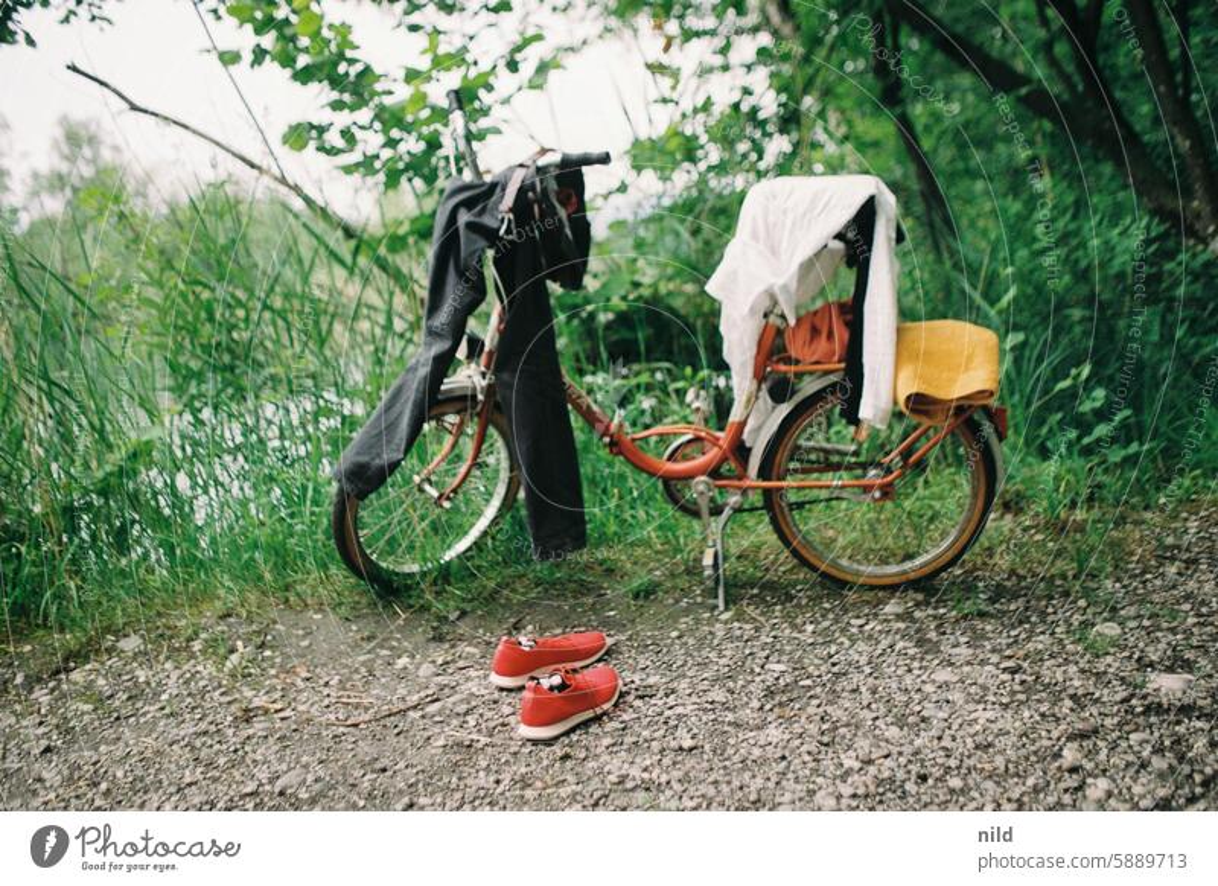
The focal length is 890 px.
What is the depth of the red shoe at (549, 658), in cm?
184.3
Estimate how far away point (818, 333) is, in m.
1.923
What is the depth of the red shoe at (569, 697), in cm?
167.1
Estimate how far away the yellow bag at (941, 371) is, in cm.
181.2
